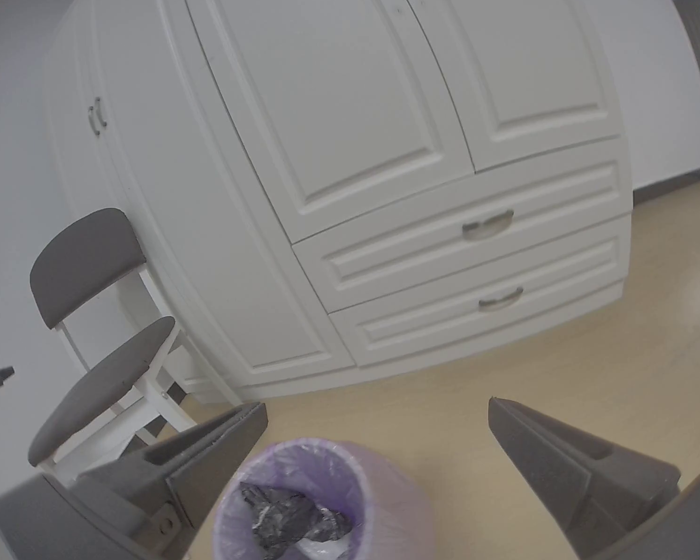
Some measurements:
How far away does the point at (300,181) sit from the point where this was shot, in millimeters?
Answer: 458 mm.
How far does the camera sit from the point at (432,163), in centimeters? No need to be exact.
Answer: 41 cm.
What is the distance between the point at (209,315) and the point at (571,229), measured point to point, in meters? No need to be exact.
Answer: 0.94 m.
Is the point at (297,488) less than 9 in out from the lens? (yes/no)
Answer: No.
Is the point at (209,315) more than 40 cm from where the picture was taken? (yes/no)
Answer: Yes.
